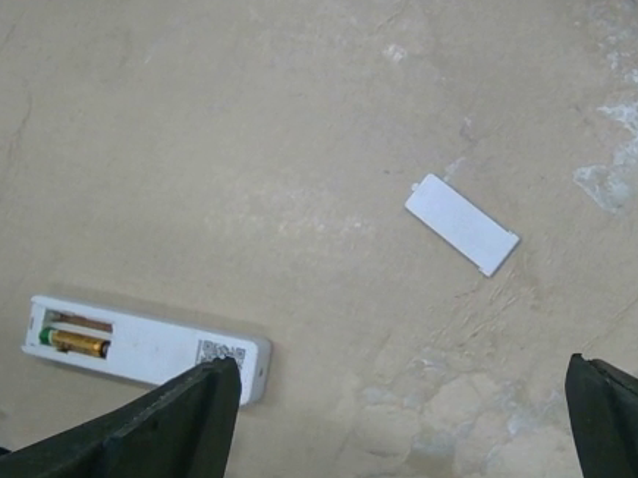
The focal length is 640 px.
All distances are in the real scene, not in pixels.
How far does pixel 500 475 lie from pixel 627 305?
110 mm

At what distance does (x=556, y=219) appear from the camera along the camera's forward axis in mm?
323

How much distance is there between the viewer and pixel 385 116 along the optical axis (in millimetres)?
360

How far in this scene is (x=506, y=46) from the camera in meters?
0.340

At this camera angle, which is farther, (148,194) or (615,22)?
(148,194)

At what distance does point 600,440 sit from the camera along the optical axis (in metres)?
0.116

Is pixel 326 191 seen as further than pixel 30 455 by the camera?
Yes

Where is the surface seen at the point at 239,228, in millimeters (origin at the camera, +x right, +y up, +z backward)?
(-45, 6, -383)

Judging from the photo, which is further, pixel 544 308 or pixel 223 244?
pixel 223 244

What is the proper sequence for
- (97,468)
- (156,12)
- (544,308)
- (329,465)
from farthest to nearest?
(156,12) → (329,465) → (544,308) → (97,468)

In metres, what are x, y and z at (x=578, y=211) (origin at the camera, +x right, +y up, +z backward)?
(0.136, 0.014, -0.319)

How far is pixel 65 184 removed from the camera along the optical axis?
1.400 feet

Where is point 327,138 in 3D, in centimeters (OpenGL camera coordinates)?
(0.6, 5.8, -37.0)

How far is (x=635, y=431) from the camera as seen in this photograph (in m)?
0.098

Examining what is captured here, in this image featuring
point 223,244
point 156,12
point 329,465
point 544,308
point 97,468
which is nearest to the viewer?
point 97,468

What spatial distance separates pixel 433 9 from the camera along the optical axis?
0.356 meters

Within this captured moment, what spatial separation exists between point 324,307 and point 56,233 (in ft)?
0.600

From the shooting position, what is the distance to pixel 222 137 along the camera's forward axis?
39.3 centimetres

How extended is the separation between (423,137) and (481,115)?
34 mm

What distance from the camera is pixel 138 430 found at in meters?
0.099

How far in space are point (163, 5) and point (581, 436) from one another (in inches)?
14.72

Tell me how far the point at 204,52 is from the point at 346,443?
247 mm
